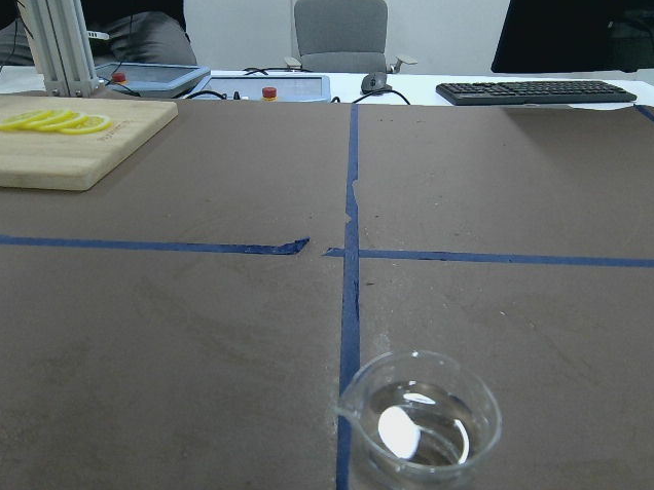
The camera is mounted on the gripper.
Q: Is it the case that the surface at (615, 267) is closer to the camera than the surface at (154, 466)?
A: no
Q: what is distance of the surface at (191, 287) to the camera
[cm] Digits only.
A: 31.0
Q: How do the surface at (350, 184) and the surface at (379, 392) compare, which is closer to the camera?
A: surface at (379, 392)
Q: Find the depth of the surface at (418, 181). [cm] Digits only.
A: 46.0
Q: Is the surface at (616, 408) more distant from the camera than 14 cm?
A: yes
